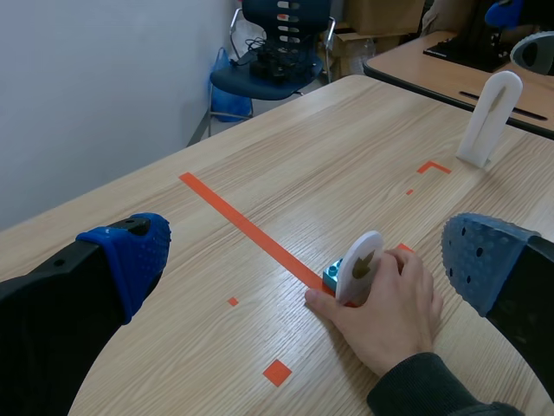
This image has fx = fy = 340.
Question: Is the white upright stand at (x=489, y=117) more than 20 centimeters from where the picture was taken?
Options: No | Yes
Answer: Yes

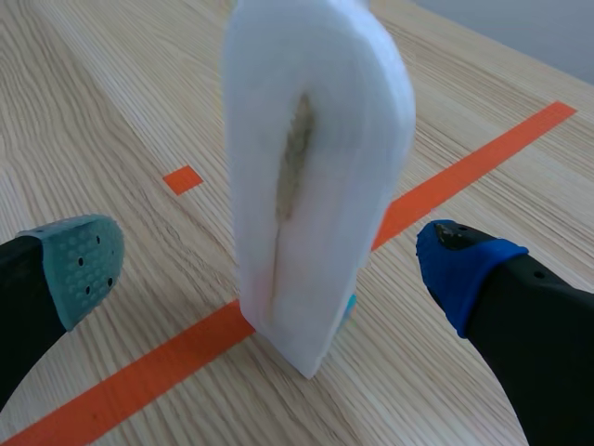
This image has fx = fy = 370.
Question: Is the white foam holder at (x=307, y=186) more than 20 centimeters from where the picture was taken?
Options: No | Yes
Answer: No

